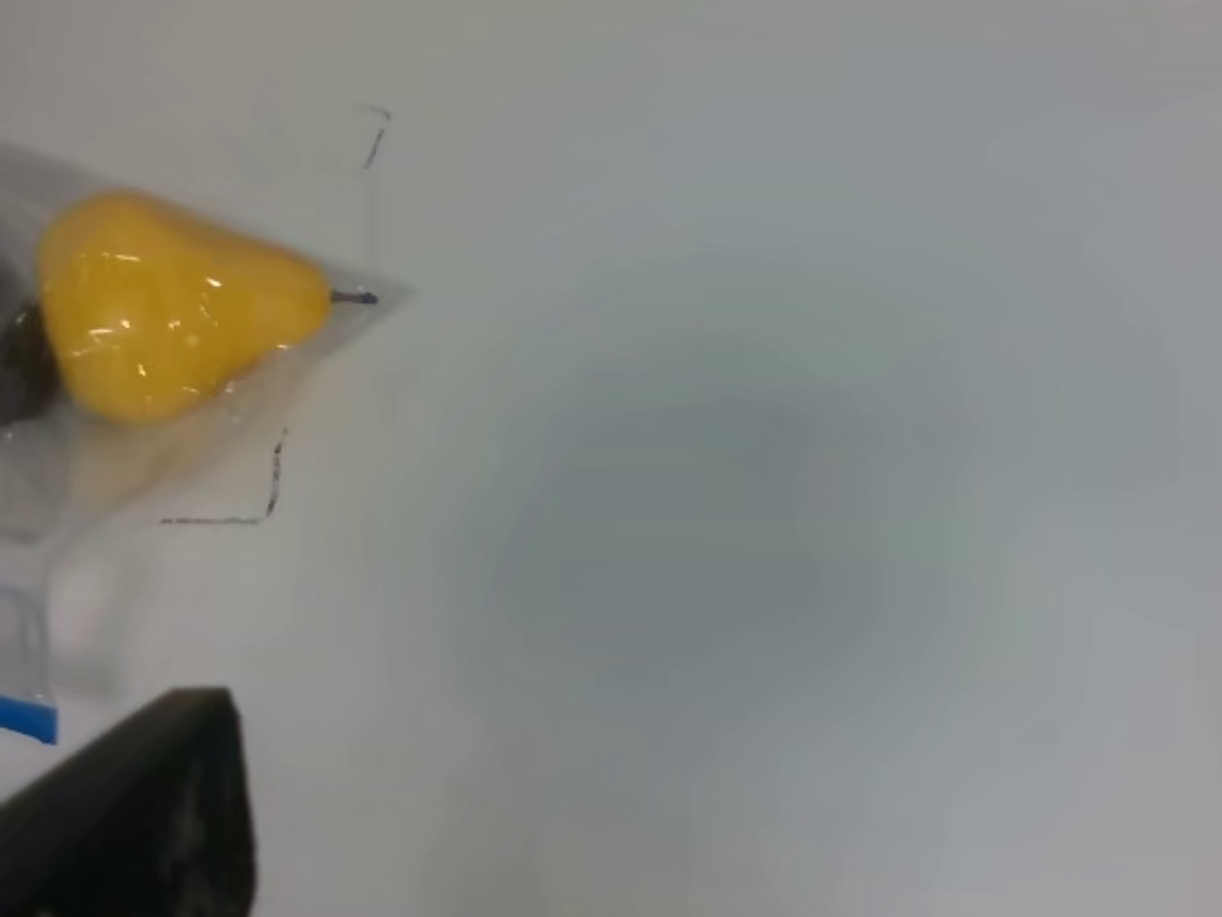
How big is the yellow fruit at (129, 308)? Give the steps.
True size ≈ 7.3 cm
Endpoints: (55, 355), (245, 237)
Size in pixels = √((245 - 55)² + (355 - 237)²) = 224 px
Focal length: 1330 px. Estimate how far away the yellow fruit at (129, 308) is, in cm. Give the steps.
Depth = focal length × true size / size in pixels = 1330 × 7.3 / 224 = 43.3 cm
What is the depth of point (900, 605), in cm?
42.9
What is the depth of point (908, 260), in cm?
52.5
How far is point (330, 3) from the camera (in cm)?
61.4
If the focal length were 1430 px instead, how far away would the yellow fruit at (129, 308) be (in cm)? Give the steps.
Depth = focal length × true size / size in pixels = 1430 × 7.3 / 224 = 46.6 cm
